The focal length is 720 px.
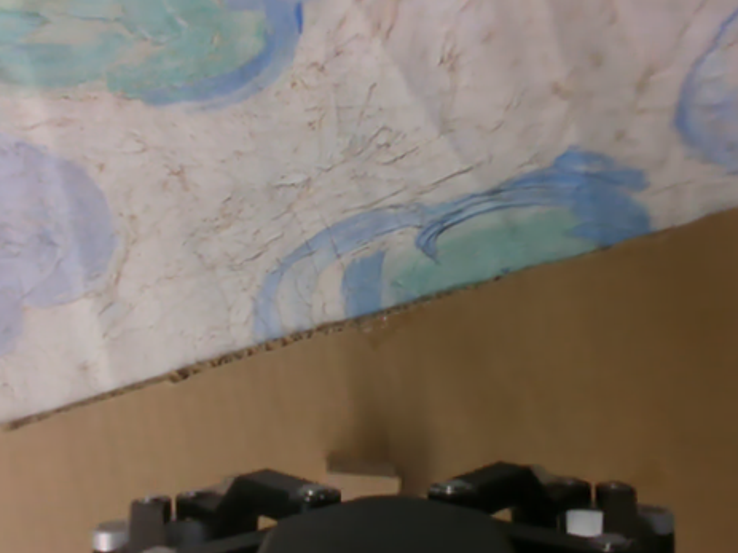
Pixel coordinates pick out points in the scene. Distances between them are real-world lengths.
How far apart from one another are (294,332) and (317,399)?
0.03m

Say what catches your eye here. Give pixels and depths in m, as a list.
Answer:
- block (364,466): 0.313 m
- pale blue cloth (201,200): 0.317 m

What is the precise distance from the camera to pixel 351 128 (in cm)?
32.2

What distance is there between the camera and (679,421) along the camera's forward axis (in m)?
0.33

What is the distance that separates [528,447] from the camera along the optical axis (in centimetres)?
32.1

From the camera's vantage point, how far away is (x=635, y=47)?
330 mm

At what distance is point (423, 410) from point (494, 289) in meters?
0.06

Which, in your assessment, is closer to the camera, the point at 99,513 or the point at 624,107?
the point at 99,513

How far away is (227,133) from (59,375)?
0.12 metres

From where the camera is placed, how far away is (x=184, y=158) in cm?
31.7

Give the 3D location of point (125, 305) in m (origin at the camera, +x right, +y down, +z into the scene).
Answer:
(-0.104, 0.012, 0.314)

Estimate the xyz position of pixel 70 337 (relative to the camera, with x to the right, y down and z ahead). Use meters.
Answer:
(-0.126, 0.026, 0.312)

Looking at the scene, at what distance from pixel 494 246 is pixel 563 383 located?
6.9 cm

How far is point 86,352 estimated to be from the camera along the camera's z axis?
1.026 feet

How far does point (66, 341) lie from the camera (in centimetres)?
31.2

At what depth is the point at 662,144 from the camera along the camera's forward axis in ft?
1.09
